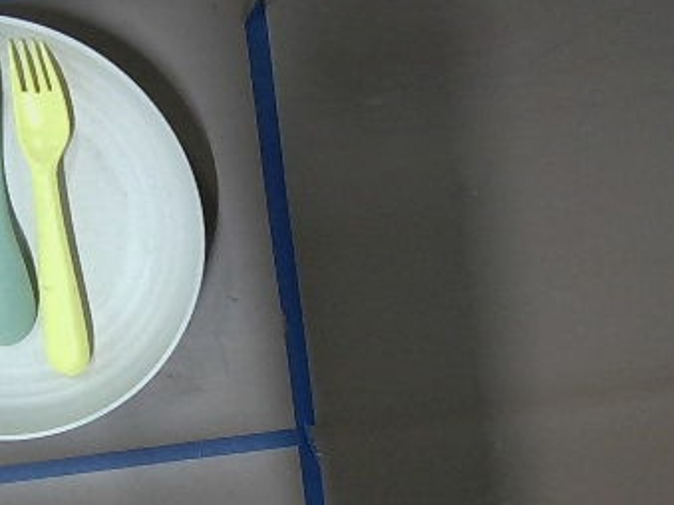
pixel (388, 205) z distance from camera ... 18in.
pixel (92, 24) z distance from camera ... 16in.
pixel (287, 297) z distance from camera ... 18in.
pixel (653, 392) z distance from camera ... 19in.
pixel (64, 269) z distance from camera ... 17in.
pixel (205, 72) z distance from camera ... 17in.
